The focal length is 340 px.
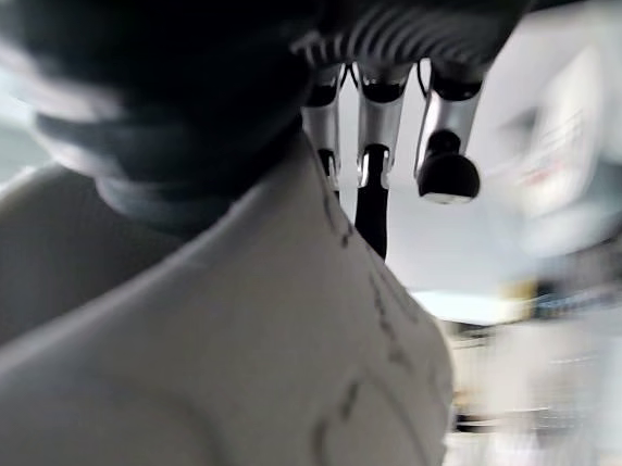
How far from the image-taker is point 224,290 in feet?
0.15

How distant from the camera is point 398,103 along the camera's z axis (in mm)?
166

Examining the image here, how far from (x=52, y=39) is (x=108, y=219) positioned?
0.06m

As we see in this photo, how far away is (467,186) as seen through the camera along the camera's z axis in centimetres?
12.9

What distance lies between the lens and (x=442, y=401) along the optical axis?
7.5cm

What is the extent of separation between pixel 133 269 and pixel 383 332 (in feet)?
0.22

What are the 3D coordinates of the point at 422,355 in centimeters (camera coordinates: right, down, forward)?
(2.4, 2.6, 7.3)

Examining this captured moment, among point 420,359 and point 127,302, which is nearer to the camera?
point 127,302

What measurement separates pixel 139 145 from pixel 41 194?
7.9 cm

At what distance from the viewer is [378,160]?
0.15m

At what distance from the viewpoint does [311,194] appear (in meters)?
0.06

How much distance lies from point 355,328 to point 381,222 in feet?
0.29

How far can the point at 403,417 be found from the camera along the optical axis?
0.06 m

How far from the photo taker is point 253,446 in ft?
0.14

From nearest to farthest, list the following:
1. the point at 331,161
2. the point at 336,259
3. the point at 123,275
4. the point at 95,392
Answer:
the point at 95,392
the point at 336,259
the point at 123,275
the point at 331,161

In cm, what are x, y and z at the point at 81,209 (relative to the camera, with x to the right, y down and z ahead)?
(-6.7, -0.7, 9.9)

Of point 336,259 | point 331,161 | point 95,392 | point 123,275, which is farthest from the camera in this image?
point 331,161

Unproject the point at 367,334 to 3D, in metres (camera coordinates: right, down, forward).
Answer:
(0.010, 0.019, 0.062)

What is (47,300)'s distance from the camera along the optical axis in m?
0.09

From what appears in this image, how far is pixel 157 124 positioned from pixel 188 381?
36 mm

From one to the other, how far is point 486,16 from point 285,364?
73mm

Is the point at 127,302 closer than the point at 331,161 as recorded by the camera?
Yes

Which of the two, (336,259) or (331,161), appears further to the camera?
(331,161)
